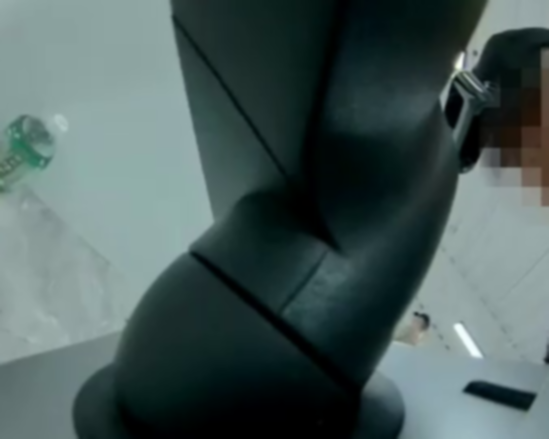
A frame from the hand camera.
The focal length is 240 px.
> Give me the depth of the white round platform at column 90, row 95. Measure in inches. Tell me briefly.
About 12.8 inches.
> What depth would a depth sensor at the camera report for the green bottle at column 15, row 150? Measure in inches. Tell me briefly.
10.5 inches from the camera.
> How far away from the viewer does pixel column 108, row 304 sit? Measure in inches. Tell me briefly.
22.0 inches.
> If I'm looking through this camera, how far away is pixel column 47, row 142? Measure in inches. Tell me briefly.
Looks like 12.5 inches.
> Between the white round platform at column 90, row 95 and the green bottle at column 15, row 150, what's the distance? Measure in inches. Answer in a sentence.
It comes to 6.5 inches.
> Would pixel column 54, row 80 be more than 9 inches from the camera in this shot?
yep
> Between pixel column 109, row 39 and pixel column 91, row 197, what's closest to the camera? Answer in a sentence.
Pixel column 109, row 39 is nearer the lens.
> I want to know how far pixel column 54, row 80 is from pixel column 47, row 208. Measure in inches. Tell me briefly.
approx 12.5 inches
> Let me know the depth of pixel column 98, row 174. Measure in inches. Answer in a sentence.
I'd estimate 17.1 inches.
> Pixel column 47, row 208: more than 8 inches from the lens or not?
yep
